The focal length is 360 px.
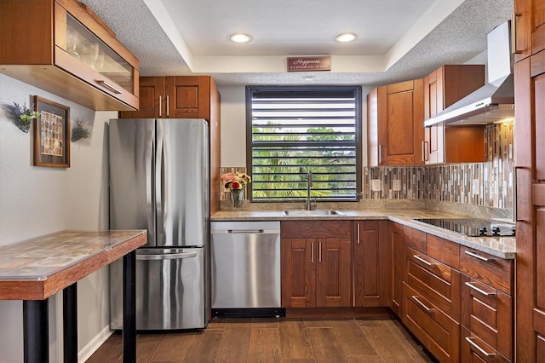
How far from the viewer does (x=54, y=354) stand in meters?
2.28

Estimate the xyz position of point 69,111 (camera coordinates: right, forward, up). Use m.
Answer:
(-1.34, 2.40, 0.46)

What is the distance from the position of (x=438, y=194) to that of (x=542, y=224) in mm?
2323

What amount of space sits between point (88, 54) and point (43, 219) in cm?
100

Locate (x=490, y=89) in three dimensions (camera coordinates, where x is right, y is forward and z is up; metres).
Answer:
(1.32, 2.19, 0.55)

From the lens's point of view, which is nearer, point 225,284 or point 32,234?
point 32,234

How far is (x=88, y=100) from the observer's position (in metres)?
2.42

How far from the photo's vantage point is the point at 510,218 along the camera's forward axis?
2.72 meters

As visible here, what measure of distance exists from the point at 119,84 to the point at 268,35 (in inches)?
49.8

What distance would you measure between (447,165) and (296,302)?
77.9 inches

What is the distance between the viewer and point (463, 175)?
3314 mm

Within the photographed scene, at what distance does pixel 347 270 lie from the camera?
331cm

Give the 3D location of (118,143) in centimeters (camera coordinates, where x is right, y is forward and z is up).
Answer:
(-127, 299, 31)

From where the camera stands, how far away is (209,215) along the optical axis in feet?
10.7

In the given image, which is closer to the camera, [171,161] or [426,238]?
[426,238]

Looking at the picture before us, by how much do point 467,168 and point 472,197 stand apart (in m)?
0.27

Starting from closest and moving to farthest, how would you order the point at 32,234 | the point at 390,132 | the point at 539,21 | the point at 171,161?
1. the point at 539,21
2. the point at 32,234
3. the point at 171,161
4. the point at 390,132

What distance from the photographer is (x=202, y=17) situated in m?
2.64

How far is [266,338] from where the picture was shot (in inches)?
114

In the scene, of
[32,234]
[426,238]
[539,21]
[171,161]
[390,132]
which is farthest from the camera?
[390,132]

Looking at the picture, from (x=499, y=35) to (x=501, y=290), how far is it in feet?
5.41

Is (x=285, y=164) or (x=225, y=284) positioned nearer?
(x=225, y=284)

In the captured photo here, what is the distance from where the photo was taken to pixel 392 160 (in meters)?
3.54
